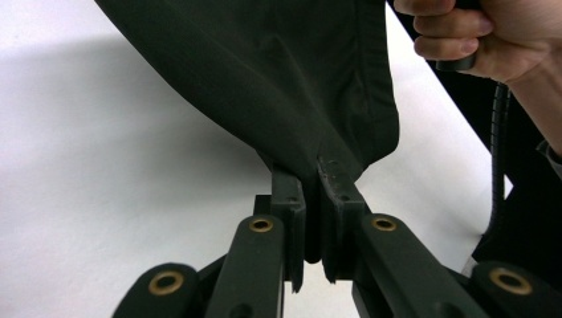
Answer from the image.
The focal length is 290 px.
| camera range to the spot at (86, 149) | 18.3cm |
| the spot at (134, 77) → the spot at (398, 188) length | 28.5cm |
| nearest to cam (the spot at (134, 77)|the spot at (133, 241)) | the spot at (133, 241) |
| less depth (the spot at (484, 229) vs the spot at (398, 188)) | the spot at (398, 188) |
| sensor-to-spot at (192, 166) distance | 21.5cm |
